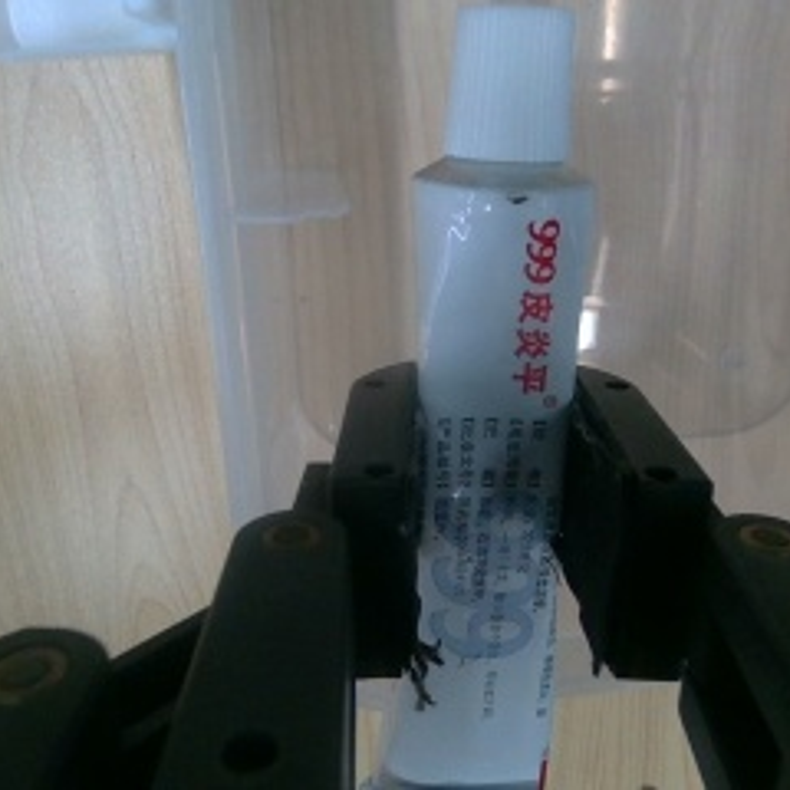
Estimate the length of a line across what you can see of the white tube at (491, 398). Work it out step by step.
True span ≈ 1.9 cm
Edges: (419, 394), (567, 403)
Apparent span = √((567 − 419)² + (403 − 394)²) = 148 px
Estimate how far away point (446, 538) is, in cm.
9.3
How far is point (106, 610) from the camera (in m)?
0.250
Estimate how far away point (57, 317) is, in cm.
21.1
